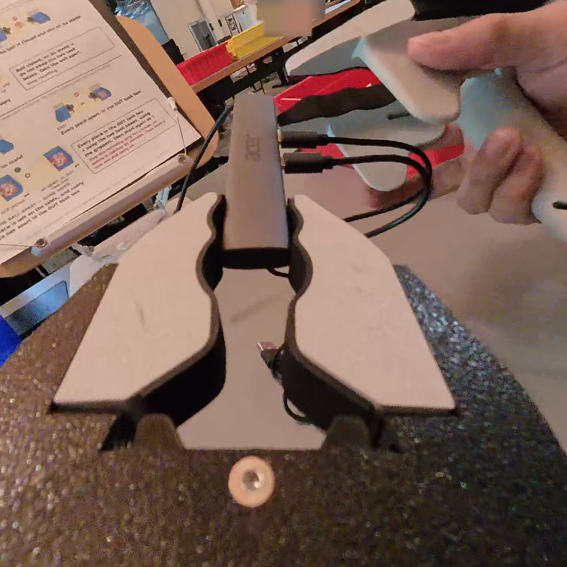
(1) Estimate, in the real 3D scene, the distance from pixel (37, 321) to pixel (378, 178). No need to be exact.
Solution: It's about 19 inches.
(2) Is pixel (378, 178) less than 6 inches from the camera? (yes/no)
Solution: No
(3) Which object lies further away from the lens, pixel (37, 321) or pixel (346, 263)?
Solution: Pixel (37, 321) is farther.
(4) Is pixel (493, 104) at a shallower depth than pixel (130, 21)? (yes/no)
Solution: Yes
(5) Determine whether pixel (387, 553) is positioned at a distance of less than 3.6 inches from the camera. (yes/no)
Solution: Yes
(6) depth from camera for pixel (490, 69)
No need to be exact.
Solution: I'd say 6 inches.
